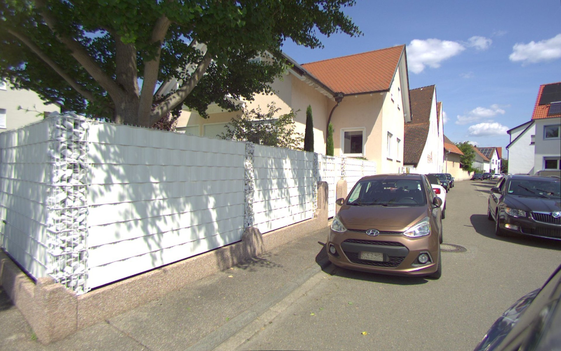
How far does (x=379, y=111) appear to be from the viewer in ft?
45.3

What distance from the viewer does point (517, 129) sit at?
40.5 m

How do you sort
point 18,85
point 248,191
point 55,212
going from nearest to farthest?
point 55,212 → point 248,191 → point 18,85

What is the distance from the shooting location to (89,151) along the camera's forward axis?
285cm

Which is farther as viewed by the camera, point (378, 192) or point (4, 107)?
point (4, 107)

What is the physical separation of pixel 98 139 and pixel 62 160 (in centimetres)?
41

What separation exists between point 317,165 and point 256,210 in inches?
112

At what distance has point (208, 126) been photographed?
14190mm

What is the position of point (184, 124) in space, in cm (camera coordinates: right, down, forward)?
(-477, -238, 1497)

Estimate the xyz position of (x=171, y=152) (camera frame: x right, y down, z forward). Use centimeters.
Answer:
(-134, -25, 371)

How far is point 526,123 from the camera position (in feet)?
130

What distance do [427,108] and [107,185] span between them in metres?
33.2

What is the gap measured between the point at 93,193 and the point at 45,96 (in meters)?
4.81

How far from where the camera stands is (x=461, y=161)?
52.6 metres

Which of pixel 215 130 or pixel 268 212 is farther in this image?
pixel 215 130

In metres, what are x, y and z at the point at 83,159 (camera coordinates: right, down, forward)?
(-1.85, -0.12, 2.77)

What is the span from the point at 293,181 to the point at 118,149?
13.2 feet

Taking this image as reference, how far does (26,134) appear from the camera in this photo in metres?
22.9

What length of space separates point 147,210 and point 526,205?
299 inches

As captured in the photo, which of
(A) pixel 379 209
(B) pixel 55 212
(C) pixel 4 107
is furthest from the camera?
(C) pixel 4 107

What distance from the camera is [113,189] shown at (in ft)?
10.1

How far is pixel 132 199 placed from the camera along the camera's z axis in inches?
129
